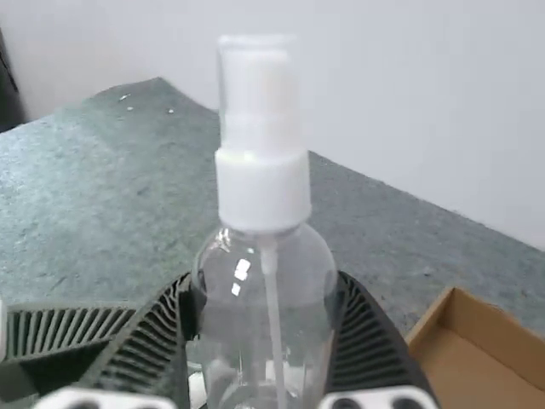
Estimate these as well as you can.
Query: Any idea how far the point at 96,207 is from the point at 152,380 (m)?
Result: 0.437 m
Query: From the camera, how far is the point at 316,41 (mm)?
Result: 481 mm
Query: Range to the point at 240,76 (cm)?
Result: 8.5 cm
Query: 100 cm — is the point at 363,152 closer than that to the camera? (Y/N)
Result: Y
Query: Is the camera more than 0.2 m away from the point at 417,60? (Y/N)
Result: Y
